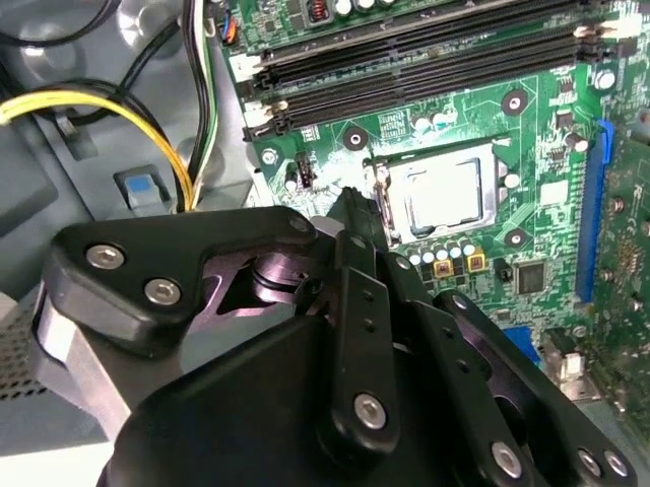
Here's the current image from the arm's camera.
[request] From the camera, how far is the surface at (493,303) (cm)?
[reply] Close to 24.8 cm.
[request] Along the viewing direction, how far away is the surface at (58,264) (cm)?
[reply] Somewhere near 6.7 cm.
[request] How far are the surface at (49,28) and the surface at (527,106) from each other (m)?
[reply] It comes to 0.226 m.
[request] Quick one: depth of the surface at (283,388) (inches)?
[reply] The depth is 2.7 in.
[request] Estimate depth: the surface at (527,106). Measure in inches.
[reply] I'd say 7.4 in.
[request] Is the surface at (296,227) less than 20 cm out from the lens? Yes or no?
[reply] Yes
